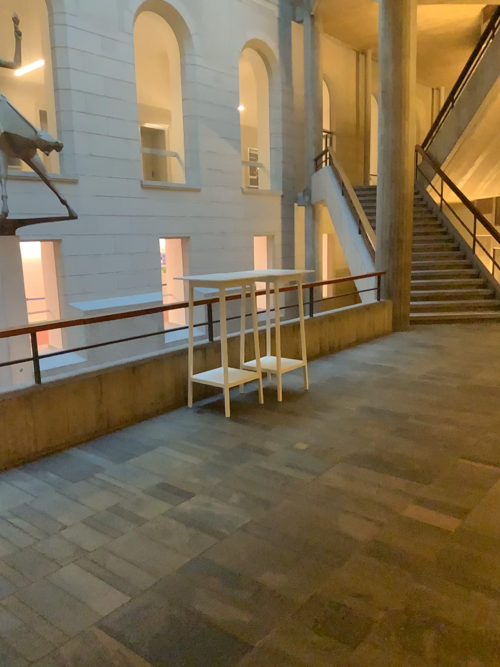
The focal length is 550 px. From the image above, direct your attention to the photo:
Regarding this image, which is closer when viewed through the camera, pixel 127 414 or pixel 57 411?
pixel 57 411

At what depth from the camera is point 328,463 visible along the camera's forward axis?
3699 mm

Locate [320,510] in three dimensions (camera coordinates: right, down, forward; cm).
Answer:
(40, 102, 307)

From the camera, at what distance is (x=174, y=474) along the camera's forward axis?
361 cm

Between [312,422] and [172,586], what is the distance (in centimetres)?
227

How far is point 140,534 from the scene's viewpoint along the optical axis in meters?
2.87

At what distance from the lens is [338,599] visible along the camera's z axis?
2328mm

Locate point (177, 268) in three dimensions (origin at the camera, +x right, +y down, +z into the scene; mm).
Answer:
(-613, -493, 4723)

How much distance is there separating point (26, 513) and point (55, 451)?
0.99 m

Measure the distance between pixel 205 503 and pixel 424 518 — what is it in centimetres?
121

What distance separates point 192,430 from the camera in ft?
14.6

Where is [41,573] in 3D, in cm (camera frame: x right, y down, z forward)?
(-96, 114, 256)

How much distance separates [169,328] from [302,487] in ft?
6.52

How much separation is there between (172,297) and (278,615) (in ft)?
9.73

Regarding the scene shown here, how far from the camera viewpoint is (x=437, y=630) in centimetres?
214

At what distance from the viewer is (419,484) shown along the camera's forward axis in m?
3.34

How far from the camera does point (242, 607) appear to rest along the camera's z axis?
7.51 ft

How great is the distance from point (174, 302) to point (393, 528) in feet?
8.64

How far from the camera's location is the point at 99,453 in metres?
3.99
